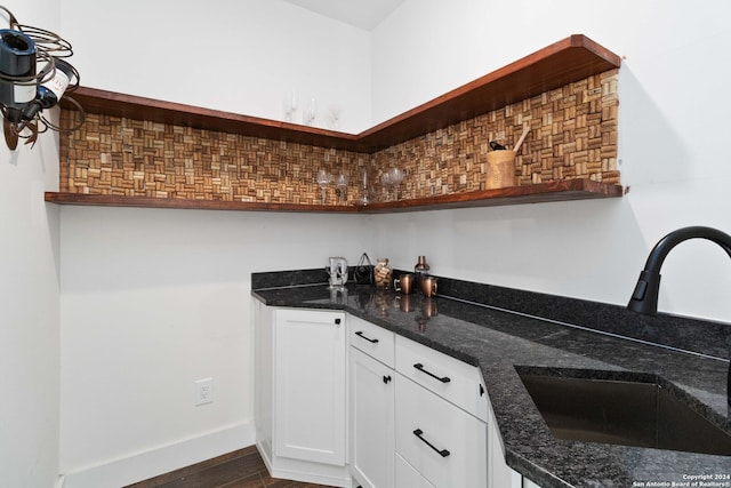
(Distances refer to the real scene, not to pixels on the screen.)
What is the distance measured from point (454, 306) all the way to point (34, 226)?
1.77m

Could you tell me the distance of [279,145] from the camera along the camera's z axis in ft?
7.45

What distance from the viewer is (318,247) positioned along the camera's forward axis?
2438mm

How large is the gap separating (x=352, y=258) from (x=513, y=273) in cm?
119

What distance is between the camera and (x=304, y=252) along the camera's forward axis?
94.0 inches

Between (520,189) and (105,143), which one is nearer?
(520,189)

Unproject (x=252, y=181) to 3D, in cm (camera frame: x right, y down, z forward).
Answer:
(-68, -38, 219)

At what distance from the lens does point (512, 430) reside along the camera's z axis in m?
0.69

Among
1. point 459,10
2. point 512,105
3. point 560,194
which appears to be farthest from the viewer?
point 459,10

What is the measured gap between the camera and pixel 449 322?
150cm

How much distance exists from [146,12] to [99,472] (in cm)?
236

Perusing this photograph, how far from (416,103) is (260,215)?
119 centimetres

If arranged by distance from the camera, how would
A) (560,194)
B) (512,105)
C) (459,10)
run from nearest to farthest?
(560,194), (512,105), (459,10)

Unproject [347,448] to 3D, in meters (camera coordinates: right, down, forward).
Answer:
(-0.09, 1.00, 1.77)

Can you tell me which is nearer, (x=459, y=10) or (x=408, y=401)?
(x=408, y=401)

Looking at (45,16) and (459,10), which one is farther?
(459,10)

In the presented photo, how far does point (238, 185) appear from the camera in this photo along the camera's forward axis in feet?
7.02

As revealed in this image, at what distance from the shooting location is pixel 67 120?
1698mm

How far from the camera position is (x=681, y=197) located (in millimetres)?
1155

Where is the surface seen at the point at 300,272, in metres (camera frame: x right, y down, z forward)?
(-0.42, 0.19, 2.36)

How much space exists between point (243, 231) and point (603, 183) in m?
1.81

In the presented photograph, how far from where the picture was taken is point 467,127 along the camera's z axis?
187cm

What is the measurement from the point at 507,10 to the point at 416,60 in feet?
2.20
